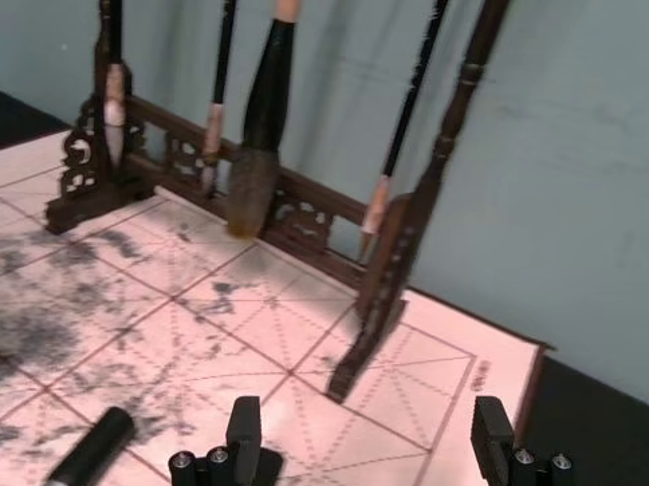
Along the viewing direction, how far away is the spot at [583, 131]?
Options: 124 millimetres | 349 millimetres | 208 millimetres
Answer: 349 millimetres
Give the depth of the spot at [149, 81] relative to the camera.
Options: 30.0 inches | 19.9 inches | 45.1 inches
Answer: 19.9 inches
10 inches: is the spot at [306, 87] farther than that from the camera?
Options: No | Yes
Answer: Yes
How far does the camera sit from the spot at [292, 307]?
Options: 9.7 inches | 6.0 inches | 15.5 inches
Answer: 15.5 inches
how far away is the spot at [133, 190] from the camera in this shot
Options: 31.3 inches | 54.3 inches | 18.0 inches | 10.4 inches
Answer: 18.0 inches
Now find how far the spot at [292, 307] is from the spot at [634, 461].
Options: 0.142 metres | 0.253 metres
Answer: 0.253 metres
